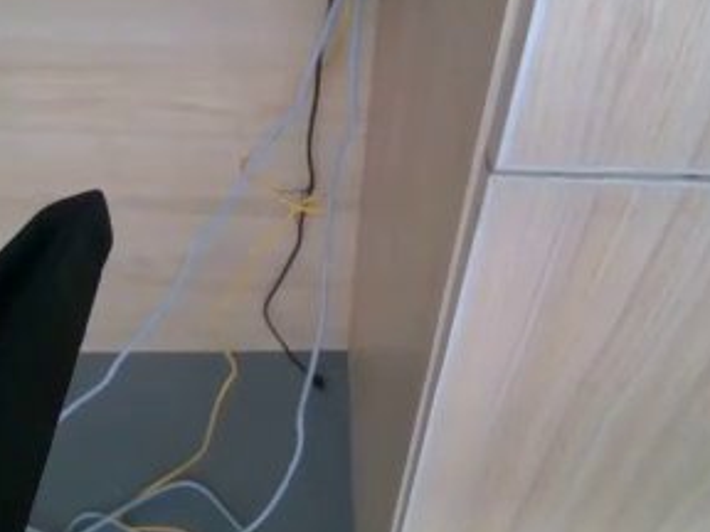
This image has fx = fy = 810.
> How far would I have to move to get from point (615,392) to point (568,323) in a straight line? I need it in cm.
My estimate is 7.9 centimetres.
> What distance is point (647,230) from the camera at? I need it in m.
The depth is 0.384 metres.
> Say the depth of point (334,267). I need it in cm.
Approximately 109.7 centimetres.
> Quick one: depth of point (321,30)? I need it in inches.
33.3 inches.
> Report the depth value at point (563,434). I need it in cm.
About 52.1 centimetres.
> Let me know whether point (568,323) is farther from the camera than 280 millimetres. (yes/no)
Yes.
